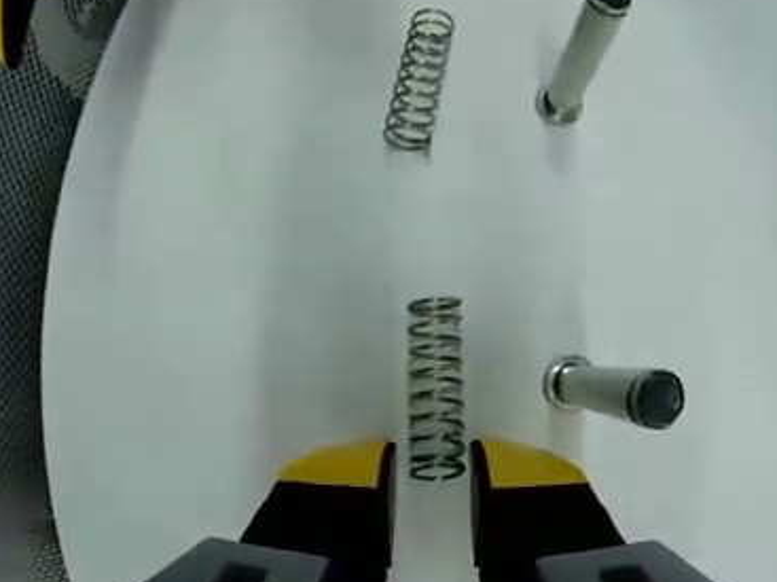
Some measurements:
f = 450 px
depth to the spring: 0.12 meters
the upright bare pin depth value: 0.08 meters
